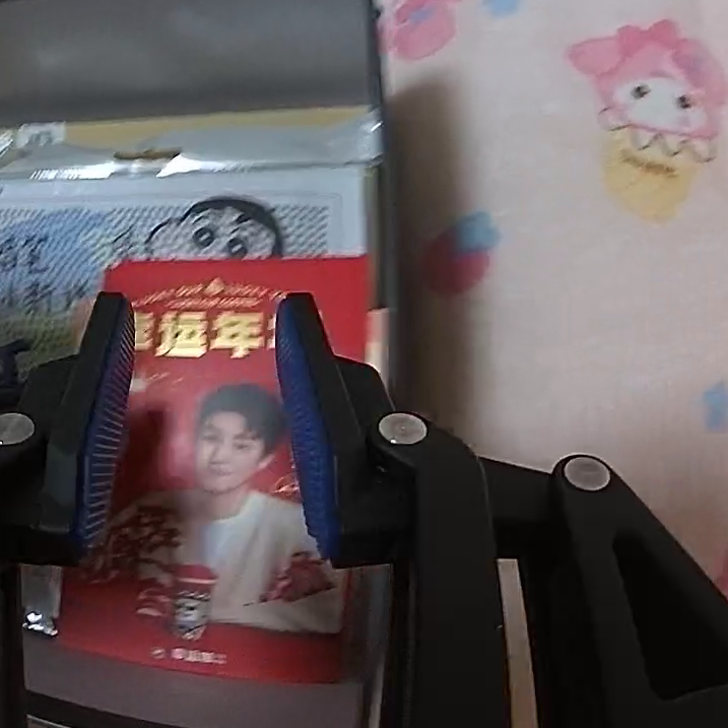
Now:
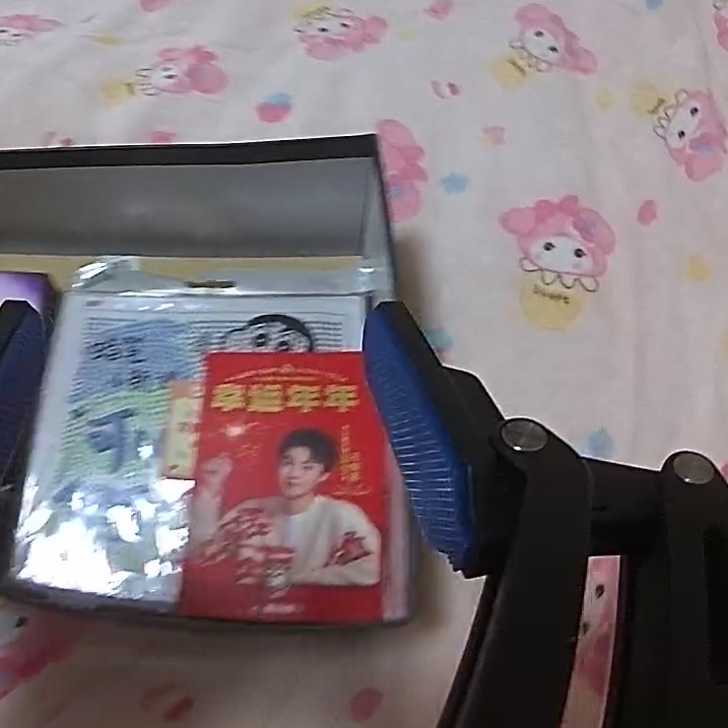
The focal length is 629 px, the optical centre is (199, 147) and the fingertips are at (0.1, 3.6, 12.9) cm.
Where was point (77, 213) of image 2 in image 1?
out of view
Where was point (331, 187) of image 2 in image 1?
[310, 2]
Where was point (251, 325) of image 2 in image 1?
[192, 214]
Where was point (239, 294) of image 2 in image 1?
[185, 169]
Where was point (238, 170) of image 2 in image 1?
out of view
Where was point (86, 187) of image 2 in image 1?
out of view
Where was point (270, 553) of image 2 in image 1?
[182, 575]
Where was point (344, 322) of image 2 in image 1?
[334, 207]
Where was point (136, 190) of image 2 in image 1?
[49, 31]
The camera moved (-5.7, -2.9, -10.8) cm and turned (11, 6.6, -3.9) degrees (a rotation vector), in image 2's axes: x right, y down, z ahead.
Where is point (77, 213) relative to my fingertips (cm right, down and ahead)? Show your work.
Match in image 1: out of view, so can't triangulate
Depth ~ 37.5 cm
Right of the camera = (x - centre x) * depth / focal length = (77 - 199) * 37.5 / 629 = -7.3 cm
Down from the camera = (y - centre y) * depth / focal length = (213 - 147) * 37.5 / 629 = 3.9 cm
From the fingertips = (right, down, depth) - fingertips = (-7.3, 3.9, 37.5) - (0.1, 3.6, 12.9) = (-7.4, 0.3, 24.6) cm
Between the fingers? no
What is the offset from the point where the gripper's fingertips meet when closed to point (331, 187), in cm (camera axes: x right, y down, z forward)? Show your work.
Match in image 1: (310, 2)
Lens distortion: small
Corrected for the turn = (310, 2) rotated by (-11, -6.6, 3.9) degrees = (240, 132)
Shift in x = 240 - 331 = -91 px
Pixels from centre = 240 - 199 = 41 px
Depth = (focal length * move right - pixels from centre * move ahead) / shift = (629 * (-5.7) - 41 * (-10.8)) / (-91) = (-3585.3 - (-442.8)) / (-91) = -3142.5 / (-91) = 34.5 cm
Right of the camera = (x - centre x) * depth / focal length = (331 - 199) * 34.5 / 629 = 7.2 cm
Down from the camera = (y - centre y) * depth / focal length = (187 - 147) * 34.5 / 629 = 2.2 cm
From the fingertips = (right, down, depth) - fingertips = (7.2, 2.2, 34.5) - (0.1, 3.6, 12.9) = (7.1, -1.4, 21.6) cm
Between the fingers? no
